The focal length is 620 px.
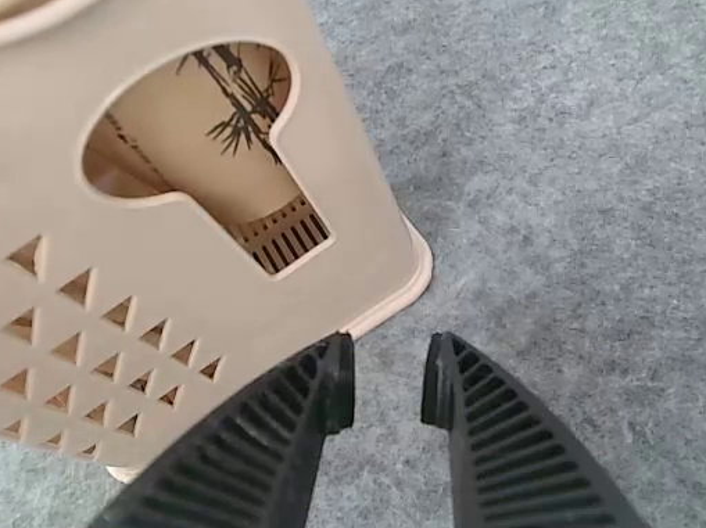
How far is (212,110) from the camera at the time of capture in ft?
0.467

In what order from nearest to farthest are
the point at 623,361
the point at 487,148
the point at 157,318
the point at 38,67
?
the point at 38,67 < the point at 157,318 < the point at 623,361 < the point at 487,148

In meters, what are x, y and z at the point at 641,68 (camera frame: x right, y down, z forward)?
(0.117, -0.080, 0.246)

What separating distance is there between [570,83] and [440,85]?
57 millimetres

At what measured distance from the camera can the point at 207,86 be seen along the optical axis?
0.137 m

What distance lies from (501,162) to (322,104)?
117 millimetres

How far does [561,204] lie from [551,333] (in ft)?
0.170

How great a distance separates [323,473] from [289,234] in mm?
81

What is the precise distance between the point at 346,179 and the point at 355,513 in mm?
107

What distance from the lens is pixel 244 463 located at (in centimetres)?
9.3

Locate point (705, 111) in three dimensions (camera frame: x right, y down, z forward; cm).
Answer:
(13.3, -5.8, 22.7)

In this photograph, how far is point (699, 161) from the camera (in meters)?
0.218

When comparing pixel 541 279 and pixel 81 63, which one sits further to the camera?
pixel 541 279

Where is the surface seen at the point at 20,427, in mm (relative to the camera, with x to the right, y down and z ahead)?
(-91, 45, 180)

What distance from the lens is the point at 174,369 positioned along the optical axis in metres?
0.195

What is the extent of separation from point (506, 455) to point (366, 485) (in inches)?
4.72

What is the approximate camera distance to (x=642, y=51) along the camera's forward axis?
9.83 inches

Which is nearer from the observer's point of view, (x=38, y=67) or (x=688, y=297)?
(x=38, y=67)

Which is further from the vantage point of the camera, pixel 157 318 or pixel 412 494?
pixel 412 494

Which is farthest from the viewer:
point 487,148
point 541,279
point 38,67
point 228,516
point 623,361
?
point 487,148

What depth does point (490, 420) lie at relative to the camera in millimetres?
102

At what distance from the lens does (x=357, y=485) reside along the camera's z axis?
206mm

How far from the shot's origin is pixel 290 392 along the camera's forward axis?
0.113 meters
